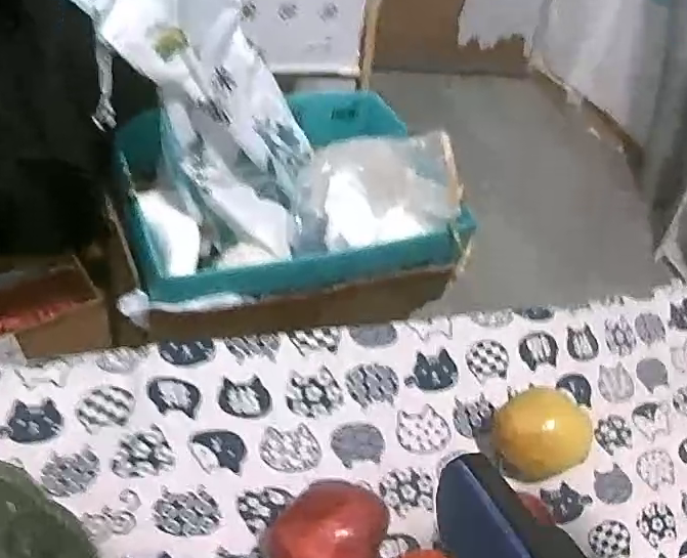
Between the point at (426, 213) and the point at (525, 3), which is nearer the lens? The point at (426, 213).
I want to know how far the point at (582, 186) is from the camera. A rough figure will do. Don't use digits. One hundred fifty-one centimetres.
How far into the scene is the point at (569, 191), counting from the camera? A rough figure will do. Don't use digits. One hundred forty-nine centimetres.
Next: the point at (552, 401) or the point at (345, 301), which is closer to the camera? The point at (552, 401).
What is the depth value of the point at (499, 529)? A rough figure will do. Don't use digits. Nine centimetres.
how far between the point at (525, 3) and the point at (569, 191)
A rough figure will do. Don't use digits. Sixty-nine centimetres.
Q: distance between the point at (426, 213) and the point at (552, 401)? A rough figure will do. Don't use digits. Twenty-eight centimetres.
